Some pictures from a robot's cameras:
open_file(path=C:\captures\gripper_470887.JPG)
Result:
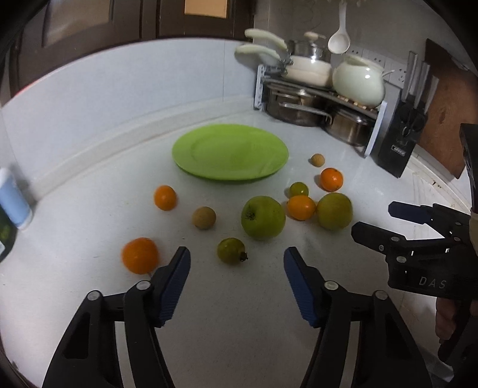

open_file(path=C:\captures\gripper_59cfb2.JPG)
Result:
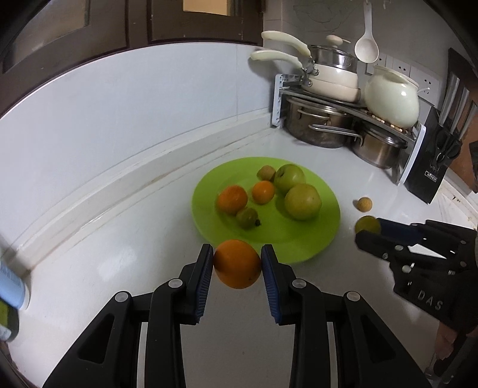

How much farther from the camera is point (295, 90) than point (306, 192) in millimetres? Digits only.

171

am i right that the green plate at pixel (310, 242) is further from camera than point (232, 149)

No

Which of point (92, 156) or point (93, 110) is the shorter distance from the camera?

point (93, 110)

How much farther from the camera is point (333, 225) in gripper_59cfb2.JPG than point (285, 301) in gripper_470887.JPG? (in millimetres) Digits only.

66

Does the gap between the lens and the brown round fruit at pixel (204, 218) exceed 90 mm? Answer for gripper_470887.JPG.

Yes

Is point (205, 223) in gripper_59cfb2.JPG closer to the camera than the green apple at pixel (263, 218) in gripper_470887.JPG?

No

